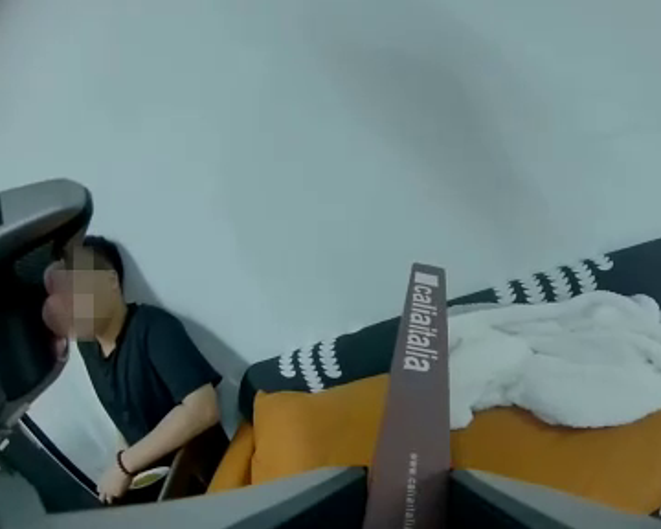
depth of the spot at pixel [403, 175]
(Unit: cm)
Looks like 56.5 cm.
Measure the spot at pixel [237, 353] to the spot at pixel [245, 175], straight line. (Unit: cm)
Roughly 49.8 cm in a straight line.
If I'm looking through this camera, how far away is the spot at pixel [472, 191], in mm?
537 mm from the camera.
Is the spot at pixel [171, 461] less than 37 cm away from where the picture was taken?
No.
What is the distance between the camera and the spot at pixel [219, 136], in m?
Around 0.630 m.
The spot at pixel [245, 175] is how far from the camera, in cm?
The depth is 64.7 cm.
